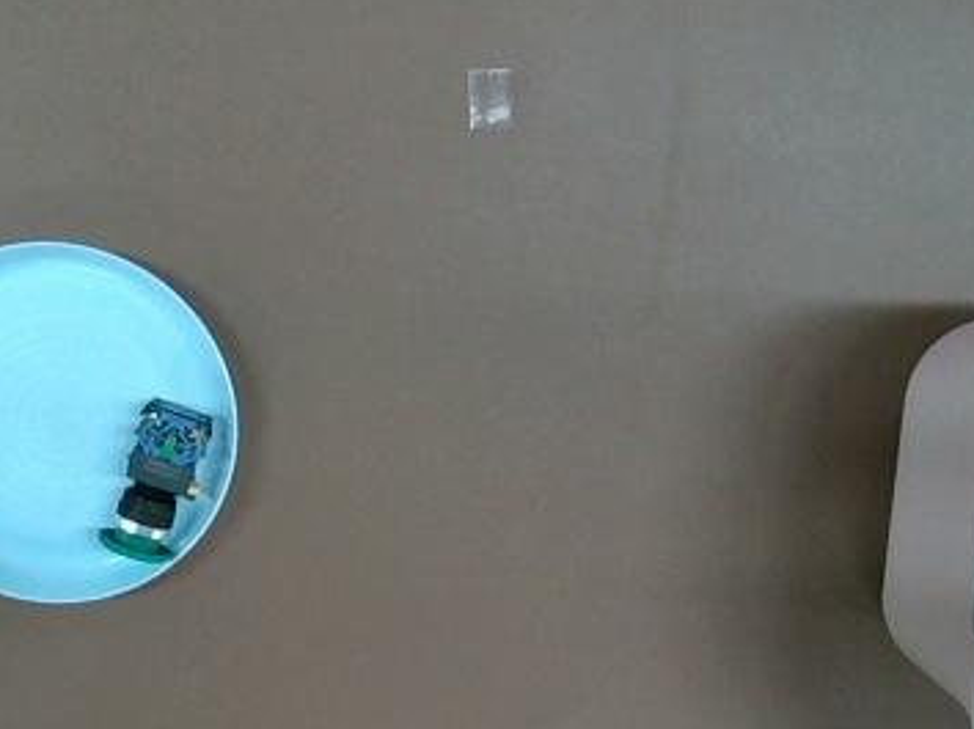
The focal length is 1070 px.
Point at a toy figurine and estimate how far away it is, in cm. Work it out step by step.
Location: (174, 436)
Endpoints: (134, 556), (186, 408)
Size in pixels = √((186 − 134)² + (556 − 408)²) = 157 px
Actual size ≈ 8.2 cm
Distance = focal length × actual size / size in pixels = 1070 × 8.2 / 157 = 55.9 cm
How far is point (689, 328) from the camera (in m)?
0.559
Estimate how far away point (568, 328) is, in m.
0.556
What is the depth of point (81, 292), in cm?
53.9
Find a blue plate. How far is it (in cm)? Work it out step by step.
Location: (15, 375)
Endpoints: (50, 243), (50, 601)
Size in pixels = 601 − 243 = 358 px
Actual size ≈ 18.3 cm
Distance = focal length × actual size / size in pixels = 1070 × 18.3 / 358 = 54.7 cm
